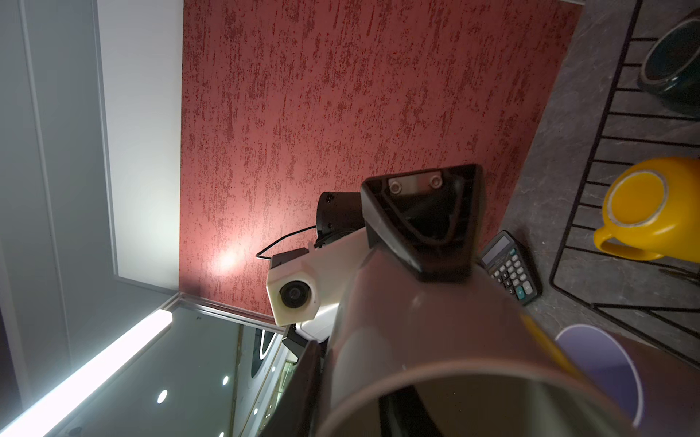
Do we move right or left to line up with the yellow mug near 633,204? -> For the yellow mug near 633,204, it's right.
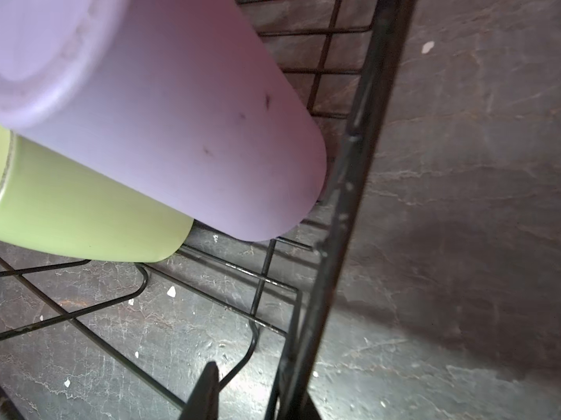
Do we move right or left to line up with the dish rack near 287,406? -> For the dish rack near 287,406, it's right.
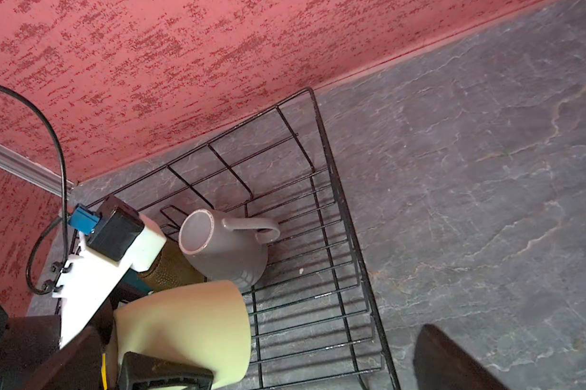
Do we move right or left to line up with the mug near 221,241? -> For the mug near 221,241, it's left.
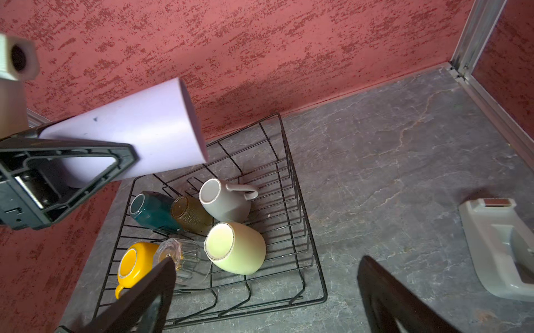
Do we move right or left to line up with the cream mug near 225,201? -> For the cream mug near 225,201, it's left.
